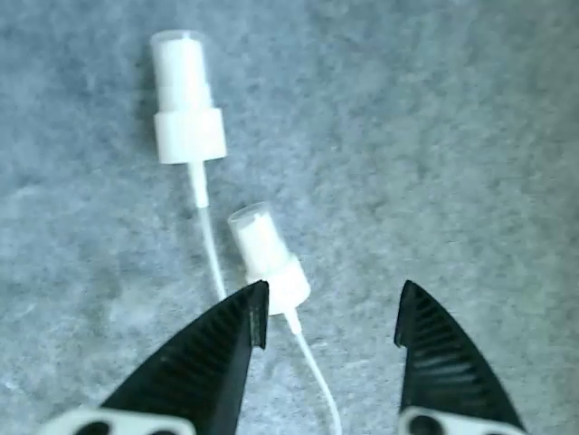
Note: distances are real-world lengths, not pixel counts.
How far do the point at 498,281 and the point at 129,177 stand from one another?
0.18 meters

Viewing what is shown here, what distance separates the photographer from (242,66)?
0.493ft

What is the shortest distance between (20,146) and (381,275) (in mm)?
153

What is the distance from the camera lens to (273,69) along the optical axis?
15.3 centimetres

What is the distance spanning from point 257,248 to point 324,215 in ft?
0.12

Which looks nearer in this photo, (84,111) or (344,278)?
(84,111)

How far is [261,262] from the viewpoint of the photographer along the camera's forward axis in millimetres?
155

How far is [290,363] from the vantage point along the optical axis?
193 mm

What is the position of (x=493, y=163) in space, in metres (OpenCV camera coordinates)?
(0.090, -0.025, 0.190)

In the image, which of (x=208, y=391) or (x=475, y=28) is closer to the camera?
(x=208, y=391)

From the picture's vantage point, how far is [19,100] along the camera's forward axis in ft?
0.45

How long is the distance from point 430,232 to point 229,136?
103 millimetres

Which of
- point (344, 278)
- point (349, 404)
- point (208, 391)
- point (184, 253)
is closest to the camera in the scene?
point (208, 391)

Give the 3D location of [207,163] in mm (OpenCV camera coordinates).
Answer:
(-36, -21, 157)

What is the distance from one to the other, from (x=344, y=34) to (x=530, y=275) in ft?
0.51

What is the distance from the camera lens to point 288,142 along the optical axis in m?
0.16

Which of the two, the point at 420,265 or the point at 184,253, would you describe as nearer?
the point at 184,253

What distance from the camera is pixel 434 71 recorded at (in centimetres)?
16.9

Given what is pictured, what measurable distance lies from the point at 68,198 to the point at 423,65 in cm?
14.7

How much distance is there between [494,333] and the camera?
221 millimetres

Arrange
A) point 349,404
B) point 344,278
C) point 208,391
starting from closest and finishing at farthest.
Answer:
point 208,391 → point 344,278 → point 349,404

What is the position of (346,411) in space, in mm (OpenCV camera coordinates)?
(24, 99, 210)

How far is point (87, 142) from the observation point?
145 millimetres
